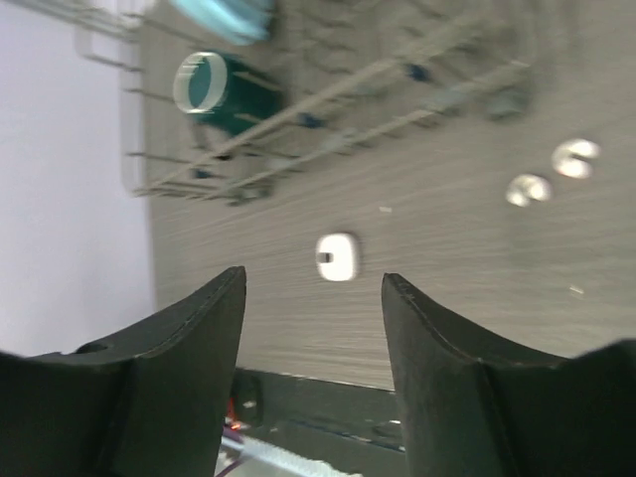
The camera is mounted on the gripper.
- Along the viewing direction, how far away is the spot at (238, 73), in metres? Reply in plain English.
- Its depth is about 0.426 m.
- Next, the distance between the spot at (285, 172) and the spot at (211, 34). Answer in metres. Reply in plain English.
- Close to 0.297 m.
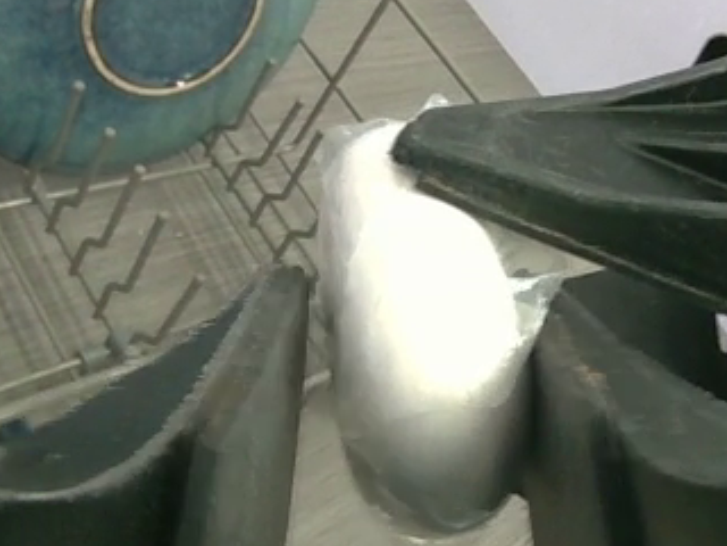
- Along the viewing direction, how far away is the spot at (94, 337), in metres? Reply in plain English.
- Its depth is about 0.442 m.
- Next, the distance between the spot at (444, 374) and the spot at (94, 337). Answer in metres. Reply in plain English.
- Close to 0.355 m.
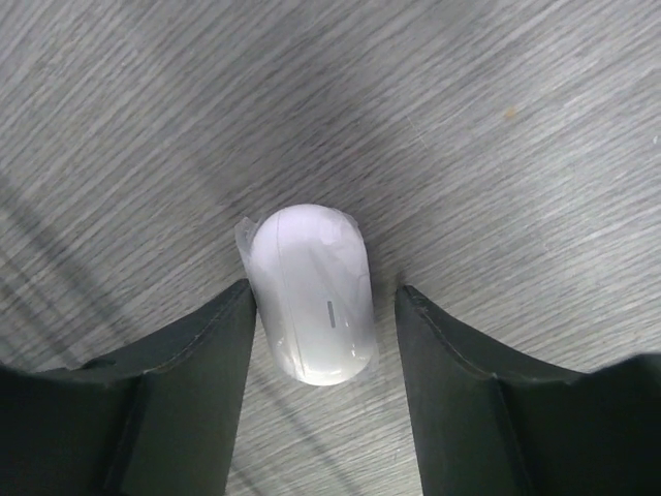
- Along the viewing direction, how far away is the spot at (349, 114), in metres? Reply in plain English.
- Its depth is about 0.131 m.
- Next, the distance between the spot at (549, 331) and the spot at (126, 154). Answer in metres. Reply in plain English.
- Close to 0.168 m.
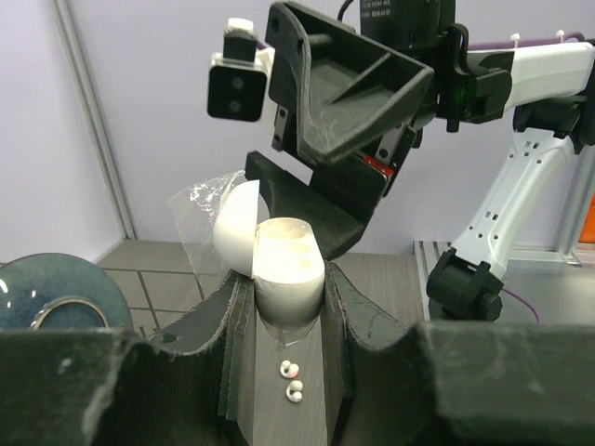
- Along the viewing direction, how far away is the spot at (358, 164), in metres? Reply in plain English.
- Its depth is about 0.219 m.
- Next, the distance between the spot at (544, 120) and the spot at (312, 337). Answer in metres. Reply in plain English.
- Close to 0.436 m.
